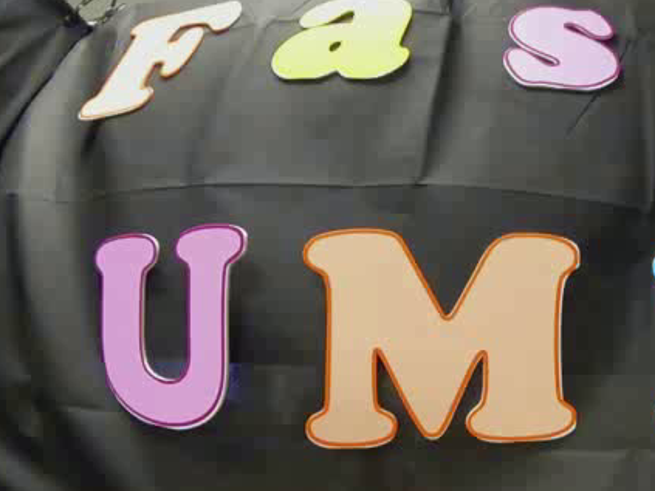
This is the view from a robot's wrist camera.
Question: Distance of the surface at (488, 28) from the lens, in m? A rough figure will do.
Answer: 0.83 m.

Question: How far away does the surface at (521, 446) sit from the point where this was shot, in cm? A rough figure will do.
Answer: 54 cm.

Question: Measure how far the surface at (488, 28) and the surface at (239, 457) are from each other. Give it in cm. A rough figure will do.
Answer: 91 cm.

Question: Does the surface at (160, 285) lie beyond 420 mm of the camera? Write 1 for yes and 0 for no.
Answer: 1

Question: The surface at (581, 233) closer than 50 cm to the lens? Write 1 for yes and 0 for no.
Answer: 0

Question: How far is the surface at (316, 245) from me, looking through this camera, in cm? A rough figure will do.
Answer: 68 cm.

